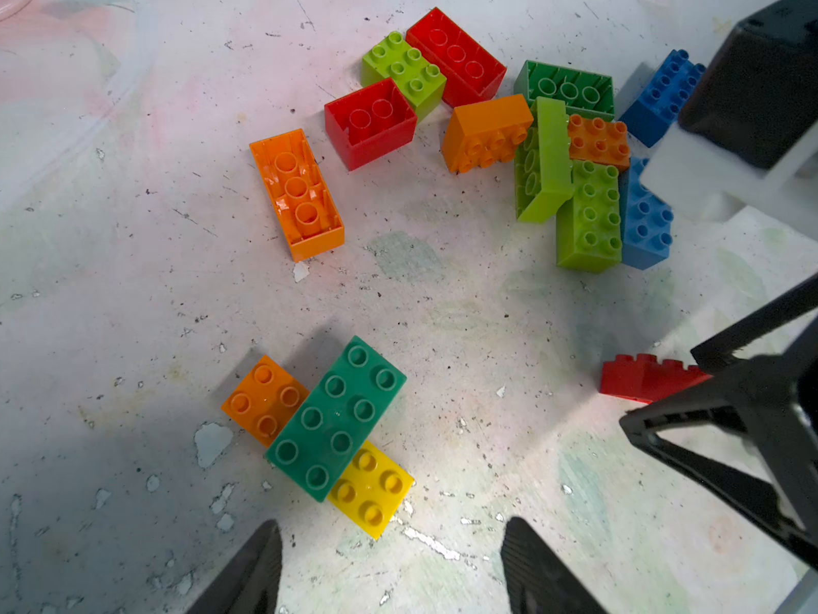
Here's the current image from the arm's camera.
### Between the orange brick located at (296, 185) and the blue brick located at (654, 110), which has the larger pixel column number, counting from the image's left edge: the blue brick located at (654, 110) or the orange brick located at (296, 185)?
1: the orange brick
2: the blue brick
2: the blue brick

### Working up from the photo's lower edge, would the green brick located at (323, 435) be met sooner than the blue brick located at (654, 110)?
1: yes
2: no
1: yes

### If a fog effect that thickens with distance were added to this image, which of the green brick located at (323, 435) or the blue brick located at (654, 110) would stay more clearly visible?
1: the green brick
2: the blue brick
1: the green brick

### In a top-to-bottom list of what's in the photo, would the green brick located at (323, 435) be placed ahead of the orange brick located at (296, 185)?
1: no
2: yes
1: no

### Dragging both straight at the camera, does the green brick located at (323, 435) reach it before the blue brick located at (654, 110)?
1: yes
2: no
1: yes

### To tow the blue brick located at (654, 110) over to the green brick located at (323, 435), which way should the robot drag it, left or right?
1: left
2: right
1: left

